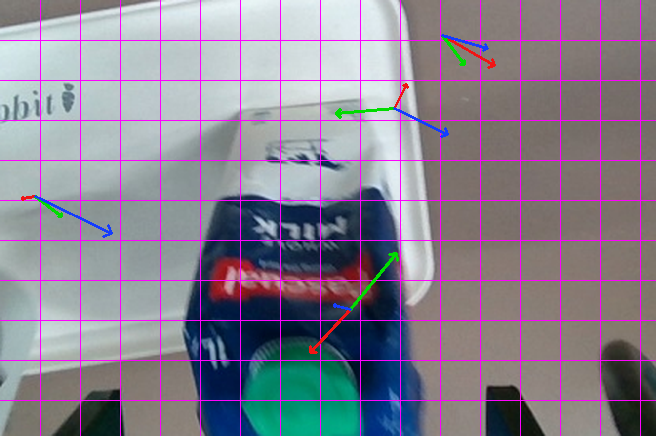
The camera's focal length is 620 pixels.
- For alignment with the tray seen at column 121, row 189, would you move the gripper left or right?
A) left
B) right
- A) left
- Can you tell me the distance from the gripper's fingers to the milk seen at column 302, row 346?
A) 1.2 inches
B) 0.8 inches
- B) 0.8 inches
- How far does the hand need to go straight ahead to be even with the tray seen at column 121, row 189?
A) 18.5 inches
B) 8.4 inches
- B) 8.4 inches
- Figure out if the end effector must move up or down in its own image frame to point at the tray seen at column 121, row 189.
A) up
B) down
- A) up
